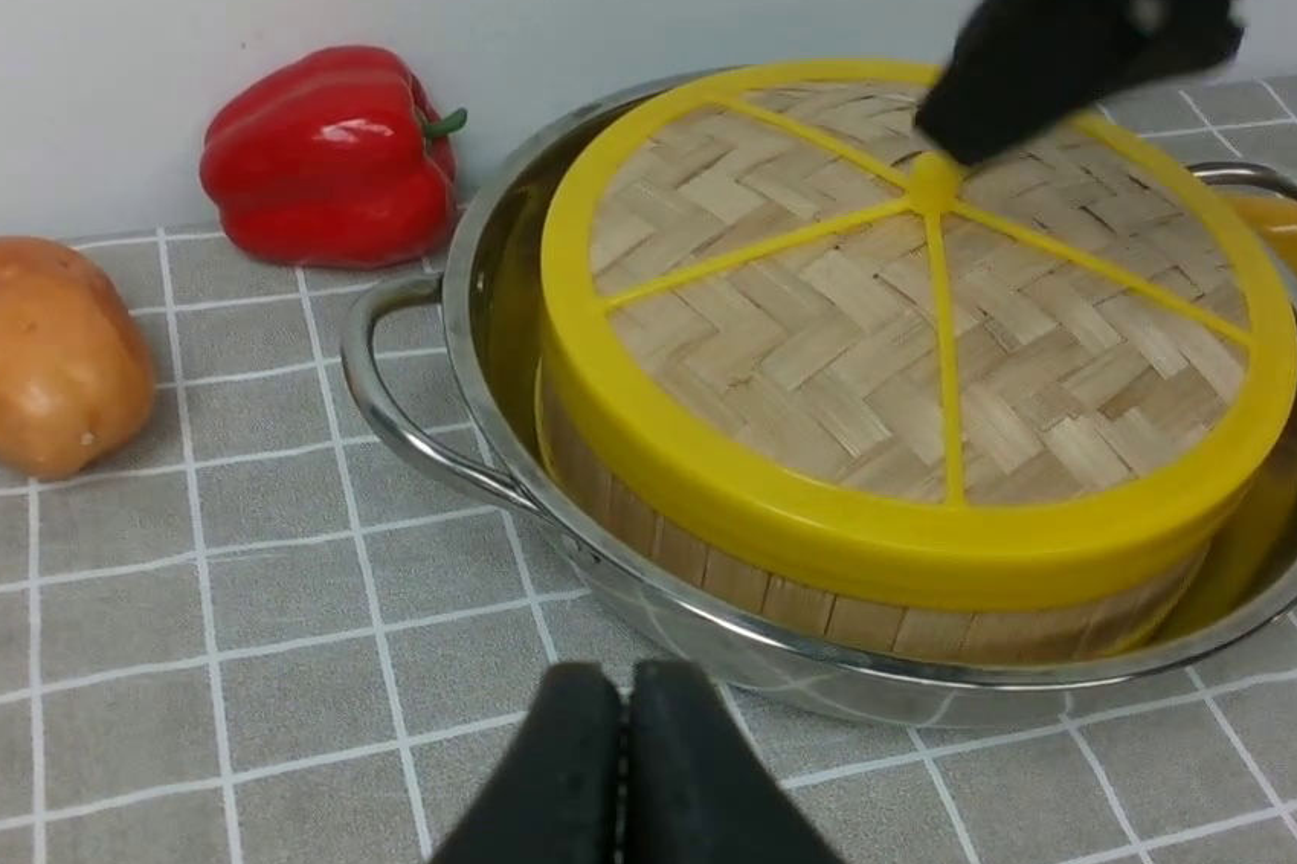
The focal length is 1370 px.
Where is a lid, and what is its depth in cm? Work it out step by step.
Location: (920, 370)
Edges: (547, 228), (1270, 447)
Apparent size = √((1270 − 547)² + (447 − 228)²) = 755 px
Real size ≈ 20.0 cm
Depth = focal length × real size ÷ apparent size = 1370 × 20.0 ÷ 755 = 36.3 cm
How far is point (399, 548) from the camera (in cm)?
42.2
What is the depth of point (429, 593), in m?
0.411
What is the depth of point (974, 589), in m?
0.327
